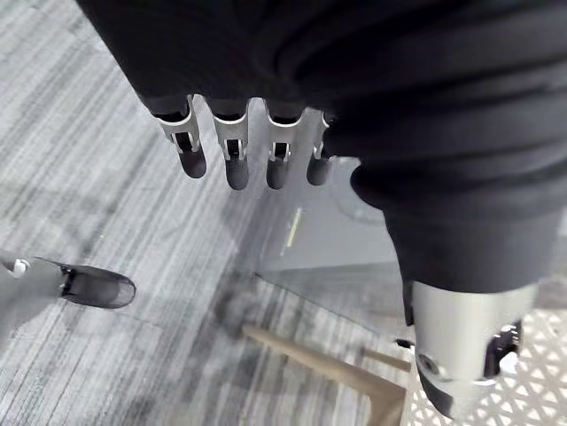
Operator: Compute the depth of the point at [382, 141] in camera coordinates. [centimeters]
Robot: about 5.4 cm
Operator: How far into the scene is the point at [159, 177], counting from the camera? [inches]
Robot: about 24.1 in
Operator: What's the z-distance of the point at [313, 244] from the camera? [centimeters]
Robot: about 57.8 cm
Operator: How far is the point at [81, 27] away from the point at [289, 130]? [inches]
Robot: about 30.5 in
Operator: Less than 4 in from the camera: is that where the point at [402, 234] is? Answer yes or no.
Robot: yes
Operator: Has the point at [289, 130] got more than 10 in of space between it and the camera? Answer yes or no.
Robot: no
